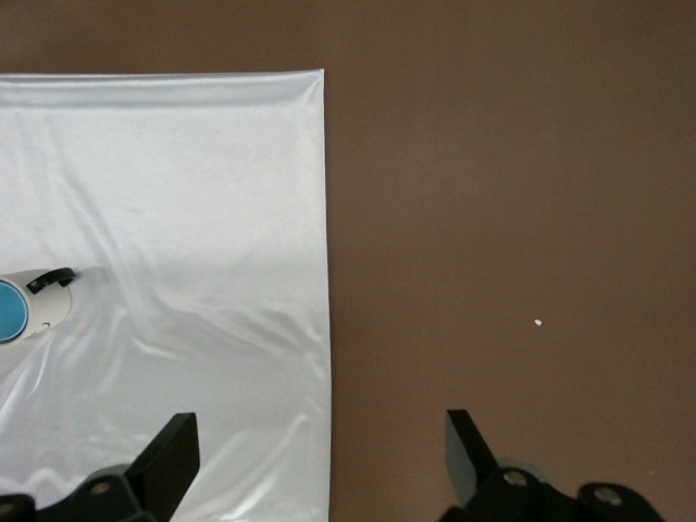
[INFO] cloth (x, y): (163, 218)
[INFO] viewer distance to the cup: 51.8 centimeters
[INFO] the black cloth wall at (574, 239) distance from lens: not in this picture
[INFO] camera-to-spot at pixel (424, 117) distance: 57.0 centimeters
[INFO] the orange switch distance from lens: orange switch not visible
[INFO] distance from the spot at pixel (371, 326) to the spot at pixel (58, 137): 51.3 centimeters
[INFO] shallower of the spot at pixel (39, 442) and the mug: the mug
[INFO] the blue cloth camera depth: not in view
